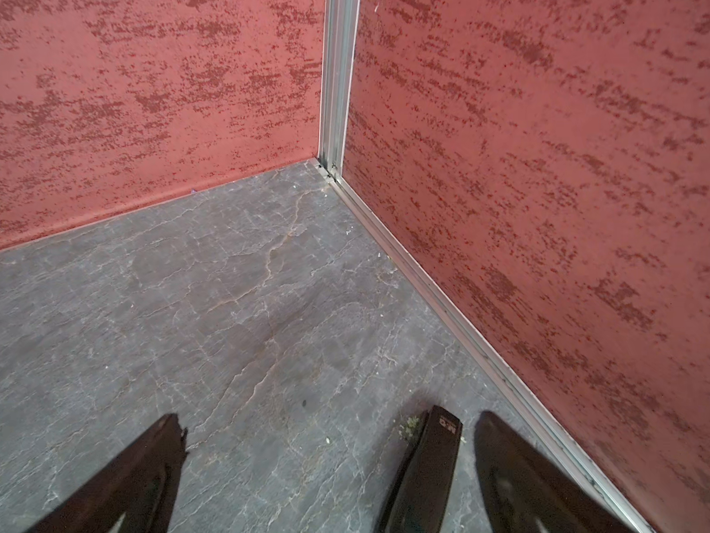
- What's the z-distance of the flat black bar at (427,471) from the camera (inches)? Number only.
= 9.0
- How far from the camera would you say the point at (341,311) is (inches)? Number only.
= 13.2
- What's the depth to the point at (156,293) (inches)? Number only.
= 12.3
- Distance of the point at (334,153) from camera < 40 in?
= yep
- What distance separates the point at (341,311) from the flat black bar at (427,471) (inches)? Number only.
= 6.2
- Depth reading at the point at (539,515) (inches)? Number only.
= 2.9
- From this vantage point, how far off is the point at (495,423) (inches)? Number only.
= 3.6
